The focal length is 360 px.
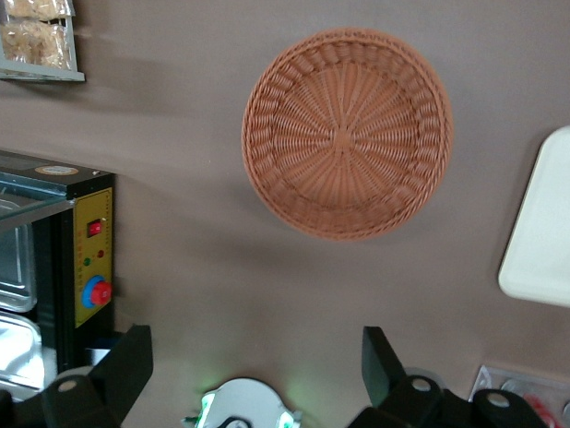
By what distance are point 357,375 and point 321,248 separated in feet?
0.859

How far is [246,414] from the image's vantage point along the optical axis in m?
0.626

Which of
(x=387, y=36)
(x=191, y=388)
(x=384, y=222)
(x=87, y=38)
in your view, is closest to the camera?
(x=387, y=36)

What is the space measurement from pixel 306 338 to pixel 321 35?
1.648 feet

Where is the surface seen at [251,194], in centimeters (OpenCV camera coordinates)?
(-5.6, -3.3, 60.3)

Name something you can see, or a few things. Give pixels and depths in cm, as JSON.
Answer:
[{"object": "black warmer machine", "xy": [82, 258], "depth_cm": 57.8}, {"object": "reddish-brown wicker basket", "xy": [348, 133], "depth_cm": 53.7}, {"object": "cream tray", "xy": [547, 231], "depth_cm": 54.0}]

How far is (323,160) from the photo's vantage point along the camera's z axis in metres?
0.556

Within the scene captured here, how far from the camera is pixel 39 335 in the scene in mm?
606

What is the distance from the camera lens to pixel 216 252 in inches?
25.32

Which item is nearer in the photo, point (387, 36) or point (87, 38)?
point (387, 36)

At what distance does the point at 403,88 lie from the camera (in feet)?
1.657

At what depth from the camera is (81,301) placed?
23.45 inches

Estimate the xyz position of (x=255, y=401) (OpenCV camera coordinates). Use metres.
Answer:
(-0.054, 0.348, 0.656)

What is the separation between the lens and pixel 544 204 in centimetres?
53.0

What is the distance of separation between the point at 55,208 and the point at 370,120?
466mm

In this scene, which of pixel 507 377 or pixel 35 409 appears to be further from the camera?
pixel 507 377

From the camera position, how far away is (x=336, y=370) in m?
0.670

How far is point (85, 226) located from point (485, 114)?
2.076 ft
